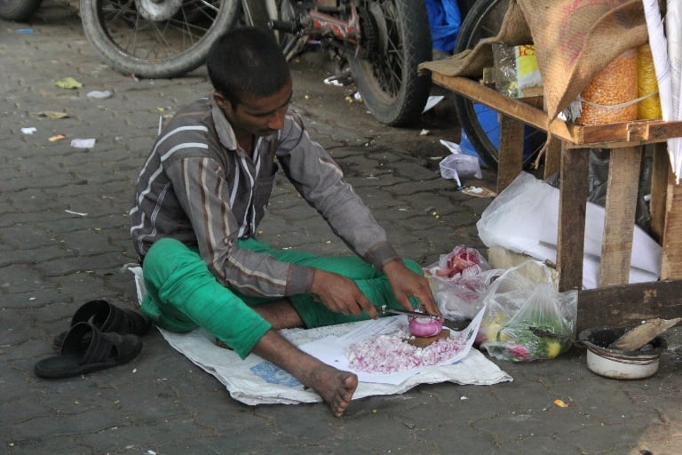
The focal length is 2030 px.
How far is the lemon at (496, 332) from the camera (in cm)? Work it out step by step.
Endpoints: (485, 334), (504, 335)
Real size ~ 6.0 cm
Apparent size = sqrt((504 - 485)**2 + (335 - 334)**2) = 19 px
Distance from the camera = focal length * real size / apparent size = 2030 * 6.0 / 19 = 641.1 cm
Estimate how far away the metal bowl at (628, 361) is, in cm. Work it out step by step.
Endpoints: (578, 341), (666, 341)
Real size ~ 25.3 cm
Apparent size = 666 - 578 = 88 px
Distance from the camera = focal length * real size / apparent size = 2030 * 25.3 / 88 = 583.6 cm
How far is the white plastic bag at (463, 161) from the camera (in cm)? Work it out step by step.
Endpoints: (439, 142), (481, 168)
Real size ~ 23.5 cm
Apparent size = sqrt((481 - 439)**2 + (168 - 142)**2) = 49 px
Distance from the camera = focal length * real size / apparent size = 2030 * 23.5 / 49 = 973.6 cm
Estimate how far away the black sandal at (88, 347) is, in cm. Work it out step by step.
Endpoints: (34, 367), (142, 341)
Real size ~ 32.9 cm
Apparent size = sqrt((142 - 34)**2 + (367 - 341)**2) = 111 px
Distance from the camera = focal length * real size / apparent size = 2030 * 32.9 / 111 = 601.7 cm
